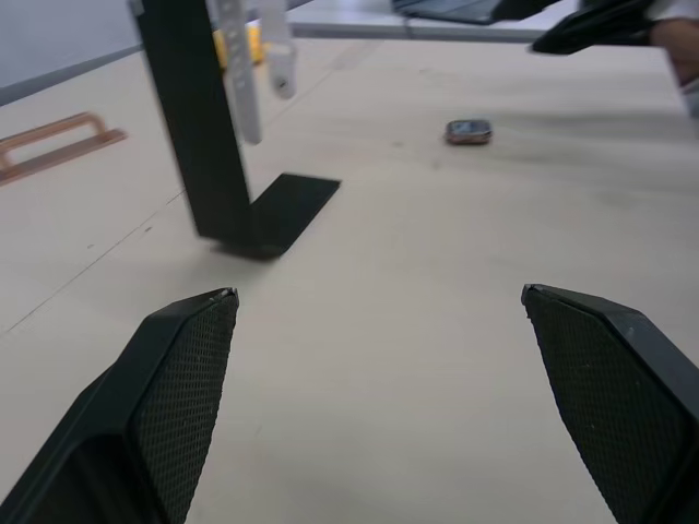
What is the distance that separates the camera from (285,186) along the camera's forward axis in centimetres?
35.1

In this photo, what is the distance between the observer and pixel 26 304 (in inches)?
10.40

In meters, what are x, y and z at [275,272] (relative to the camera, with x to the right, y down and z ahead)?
(-0.045, 0.006, 0.271)

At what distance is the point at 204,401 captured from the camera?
0.261 feet

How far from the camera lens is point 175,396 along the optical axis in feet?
0.220

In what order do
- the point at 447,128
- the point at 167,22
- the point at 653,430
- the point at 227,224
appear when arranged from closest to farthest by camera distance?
the point at 653,430 < the point at 167,22 < the point at 227,224 < the point at 447,128

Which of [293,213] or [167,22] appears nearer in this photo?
[167,22]

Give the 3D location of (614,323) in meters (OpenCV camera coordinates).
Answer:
(0.044, 0.010, 0.071)

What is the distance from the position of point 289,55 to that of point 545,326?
0.242 meters

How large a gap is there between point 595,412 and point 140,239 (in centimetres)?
30.7

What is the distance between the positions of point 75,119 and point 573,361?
495 mm

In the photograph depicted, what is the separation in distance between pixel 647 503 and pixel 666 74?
61.4 centimetres

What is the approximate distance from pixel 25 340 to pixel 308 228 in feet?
0.593

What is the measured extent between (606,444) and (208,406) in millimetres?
71

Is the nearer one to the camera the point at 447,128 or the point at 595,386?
the point at 595,386

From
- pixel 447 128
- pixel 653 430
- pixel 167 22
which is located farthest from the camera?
pixel 447 128

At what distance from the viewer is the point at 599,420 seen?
73 millimetres

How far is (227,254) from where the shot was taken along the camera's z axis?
287 mm

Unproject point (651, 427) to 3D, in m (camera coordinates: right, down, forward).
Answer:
(0.044, 0.024, 0.061)

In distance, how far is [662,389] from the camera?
59mm

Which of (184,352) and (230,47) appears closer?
(184,352)

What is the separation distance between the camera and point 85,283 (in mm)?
276

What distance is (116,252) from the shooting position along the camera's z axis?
0.298 m
